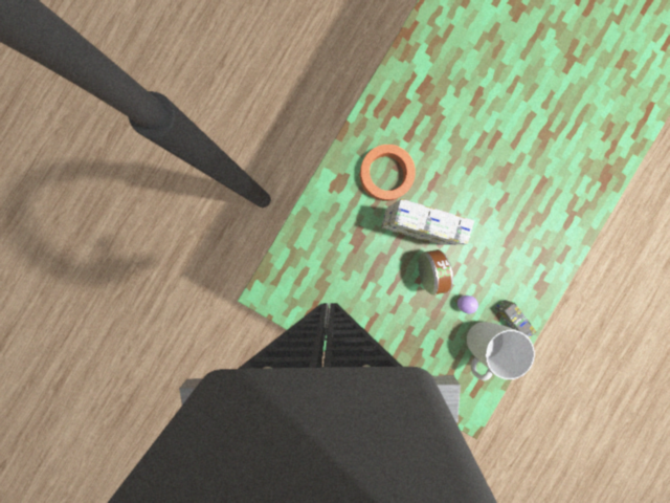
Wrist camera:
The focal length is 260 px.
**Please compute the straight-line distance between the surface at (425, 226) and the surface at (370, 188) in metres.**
0.14

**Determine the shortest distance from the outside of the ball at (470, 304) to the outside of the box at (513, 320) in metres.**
0.05

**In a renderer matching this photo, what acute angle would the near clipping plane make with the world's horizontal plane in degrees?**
3

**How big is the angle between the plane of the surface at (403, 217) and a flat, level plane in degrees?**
0

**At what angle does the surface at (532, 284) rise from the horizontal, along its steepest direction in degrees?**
0

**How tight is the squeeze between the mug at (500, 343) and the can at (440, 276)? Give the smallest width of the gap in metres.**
0.11

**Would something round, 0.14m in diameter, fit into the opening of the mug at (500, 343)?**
no

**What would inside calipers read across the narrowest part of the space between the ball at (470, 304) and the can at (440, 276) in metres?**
0.05

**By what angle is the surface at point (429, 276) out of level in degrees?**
89

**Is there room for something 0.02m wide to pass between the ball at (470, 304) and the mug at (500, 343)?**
yes

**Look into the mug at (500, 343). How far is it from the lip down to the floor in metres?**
0.07

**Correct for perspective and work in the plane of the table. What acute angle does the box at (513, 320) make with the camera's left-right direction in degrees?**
52

